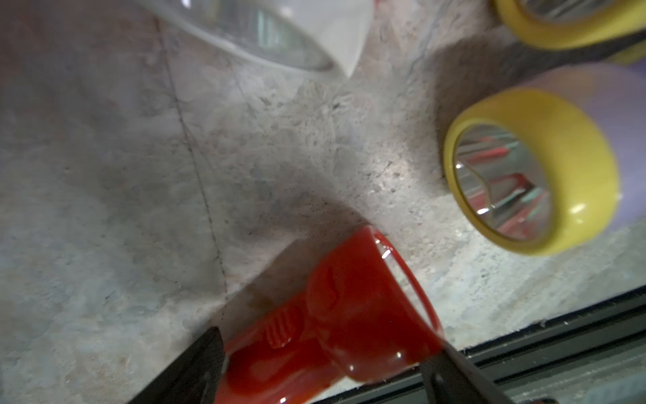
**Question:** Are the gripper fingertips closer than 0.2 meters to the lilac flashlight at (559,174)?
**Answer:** Yes.

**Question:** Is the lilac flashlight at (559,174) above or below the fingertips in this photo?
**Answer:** Above.

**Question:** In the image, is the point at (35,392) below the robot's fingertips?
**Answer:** Yes.

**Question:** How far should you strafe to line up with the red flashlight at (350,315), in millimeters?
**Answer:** Right by 11 millimeters.

